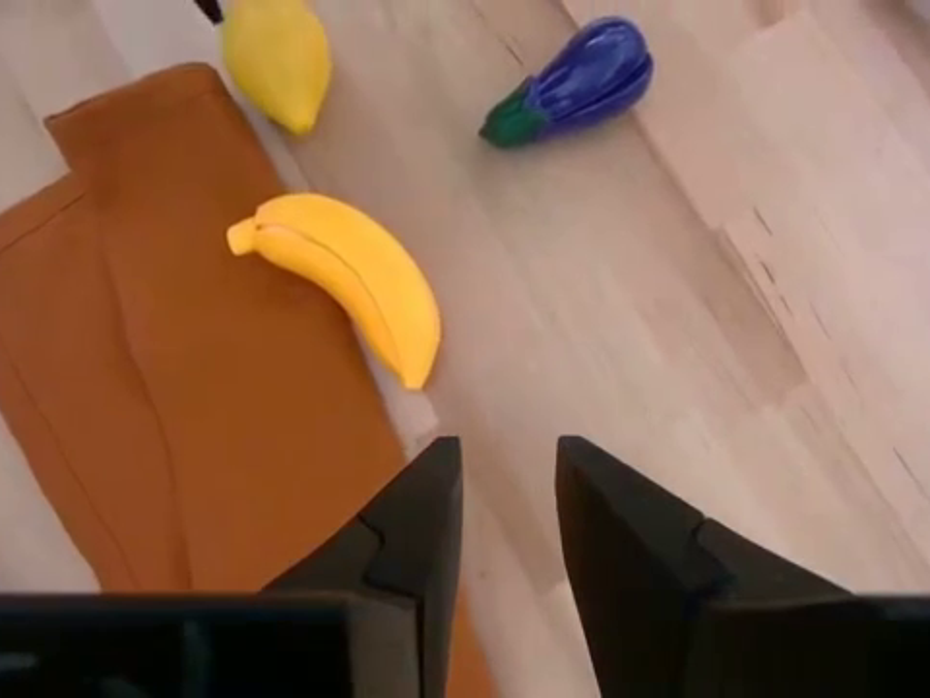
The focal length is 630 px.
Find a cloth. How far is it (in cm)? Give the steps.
Position in the image: (167, 359)
Edges: (13, 433), (292, 276)
Span in the image = √((292 − 13)² + (433 − 276)²) = 320 px
Physical span ≈ 13.8 cm
Distance from the camera = focal length × physical span ÷ span in the image = 630 × 13.8 ÷ 320 = 27.2 cm
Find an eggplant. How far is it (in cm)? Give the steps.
Position in the image: (589, 84)
Edges: (520, 145), (641, 36)
Span in the image = √((641 − 520)² + (145 − 36)²) = 163 px
Physical span ≈ 6.5 cm
Distance from the camera = focal length × physical span ÷ span in the image = 630 × 6.5 ÷ 163 = 25.1 cm
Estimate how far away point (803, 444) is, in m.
0.254
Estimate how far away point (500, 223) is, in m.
0.271
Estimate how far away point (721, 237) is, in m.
0.267
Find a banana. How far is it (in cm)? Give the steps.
Position in the image: (310, 233)
Edges: (261, 204), (439, 341)
Span in the image = √((439 − 261)² + (341 − 204)²) = 225 px
Physical span ≈ 9.0 cm
Distance from the camera = focal length × physical span ÷ span in the image = 630 × 9.0 ÷ 225 = 25.2 cm
